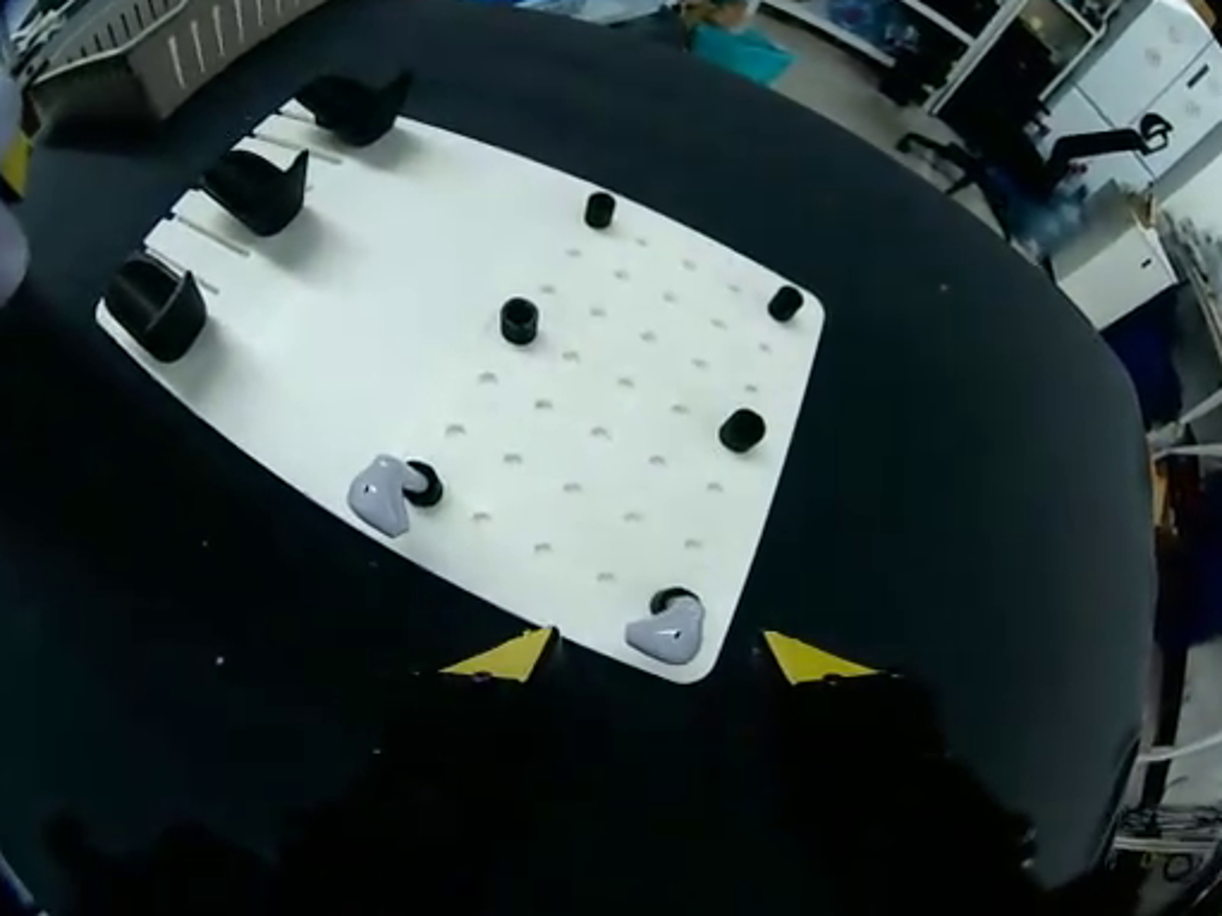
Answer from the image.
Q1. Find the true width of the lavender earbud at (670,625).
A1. Roughly 1.8 centimeters.

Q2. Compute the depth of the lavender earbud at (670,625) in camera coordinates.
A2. That's 11.1 centimeters.

